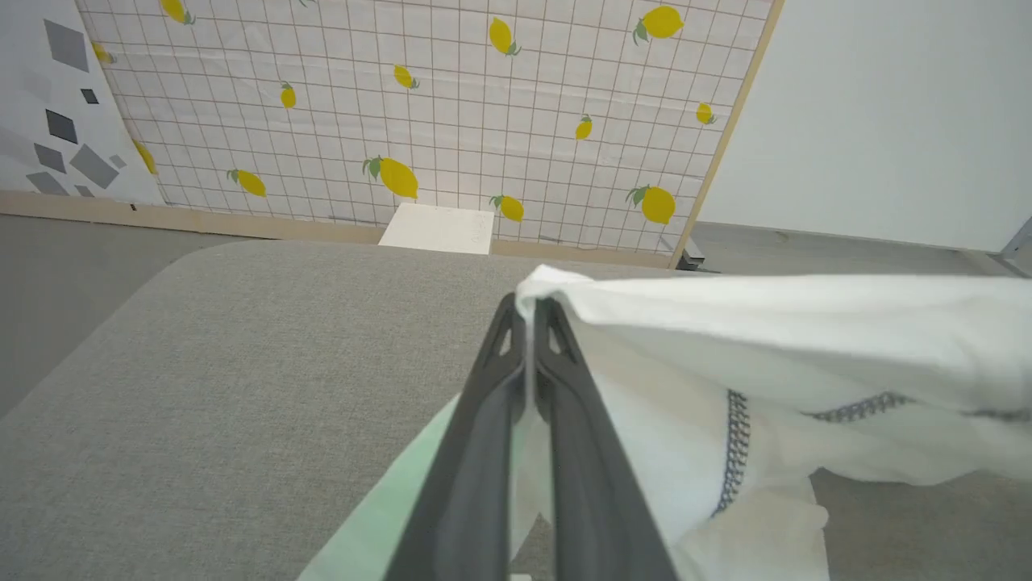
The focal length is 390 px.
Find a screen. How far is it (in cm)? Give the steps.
Position in the image: (404, 105)
Edge pixels: (129, 129), (726, 129)
Size in pixels = 726 - 129 = 597 px
Actual size ≈ 125.7 cm
Distance from the camera = focal length * actual size / size in pixels = 390 * 125.7 / 597 = 82.1 cm
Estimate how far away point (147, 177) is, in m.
0.873
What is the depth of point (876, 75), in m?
0.886
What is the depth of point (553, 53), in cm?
72.1
